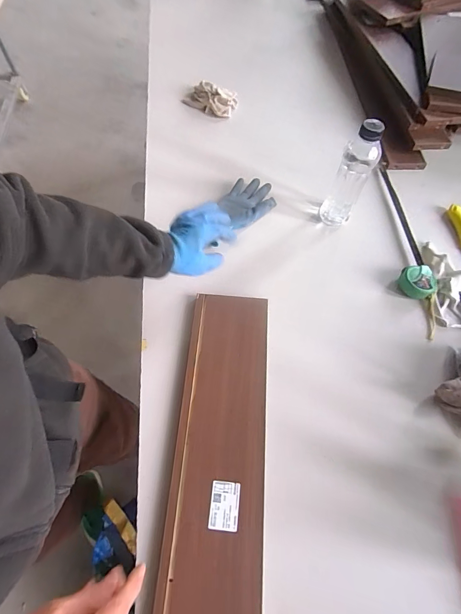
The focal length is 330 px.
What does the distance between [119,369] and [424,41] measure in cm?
168.9

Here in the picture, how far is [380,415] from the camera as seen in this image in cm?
55.6

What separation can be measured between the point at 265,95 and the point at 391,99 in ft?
1.247

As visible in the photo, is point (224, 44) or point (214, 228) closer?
point (214, 228)

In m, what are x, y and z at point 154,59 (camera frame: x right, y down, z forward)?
(-0.244, -0.796, 1.046)

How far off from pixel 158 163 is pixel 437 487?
2.984 feet

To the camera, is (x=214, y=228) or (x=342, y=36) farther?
(x=342, y=36)

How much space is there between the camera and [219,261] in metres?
0.563

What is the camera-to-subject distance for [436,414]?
0.563m

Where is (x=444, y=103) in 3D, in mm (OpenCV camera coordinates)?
(562, -536, 855)

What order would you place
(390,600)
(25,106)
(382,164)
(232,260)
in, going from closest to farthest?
(390,600), (232,260), (382,164), (25,106)

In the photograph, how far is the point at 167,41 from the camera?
1102 mm

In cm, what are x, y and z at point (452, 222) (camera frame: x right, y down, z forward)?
(52.4, -20.0, 76.8)

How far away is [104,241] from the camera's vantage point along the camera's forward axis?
16.54 inches

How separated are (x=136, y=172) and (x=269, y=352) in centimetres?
181.9

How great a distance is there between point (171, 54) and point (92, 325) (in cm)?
116.6

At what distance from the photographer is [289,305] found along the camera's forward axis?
0.651 m

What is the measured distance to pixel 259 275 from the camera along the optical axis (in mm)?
679

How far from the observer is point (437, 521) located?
0.491 metres

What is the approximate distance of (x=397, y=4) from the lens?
1.061 m

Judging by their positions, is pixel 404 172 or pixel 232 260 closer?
pixel 232 260

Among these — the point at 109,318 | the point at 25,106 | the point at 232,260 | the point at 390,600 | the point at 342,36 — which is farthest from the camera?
the point at 25,106

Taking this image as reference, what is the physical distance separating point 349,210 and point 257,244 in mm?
226
